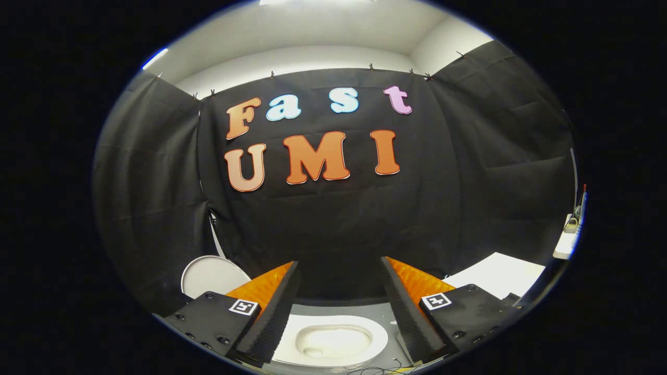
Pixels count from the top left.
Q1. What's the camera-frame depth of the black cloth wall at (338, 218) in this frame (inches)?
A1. Approximately 40.9 inches.

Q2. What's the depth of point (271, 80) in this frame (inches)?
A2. Approximately 39.7 inches.

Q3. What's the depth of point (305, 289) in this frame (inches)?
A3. Approximately 43.6 inches.

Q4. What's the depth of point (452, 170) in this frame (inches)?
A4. Approximately 39.2 inches.

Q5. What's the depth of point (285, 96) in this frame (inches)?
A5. Approximately 39.7 inches.

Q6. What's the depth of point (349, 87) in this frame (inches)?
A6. Approximately 40.9 inches.

